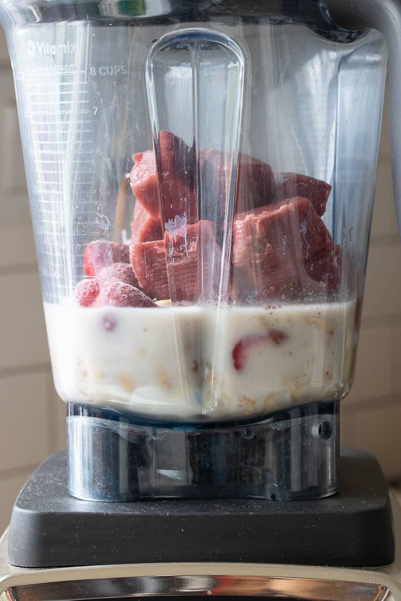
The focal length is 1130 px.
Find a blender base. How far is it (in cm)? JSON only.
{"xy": [203, 525], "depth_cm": 52.2}
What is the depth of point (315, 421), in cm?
54.1
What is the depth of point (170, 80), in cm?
51.2
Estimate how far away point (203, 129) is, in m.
0.517
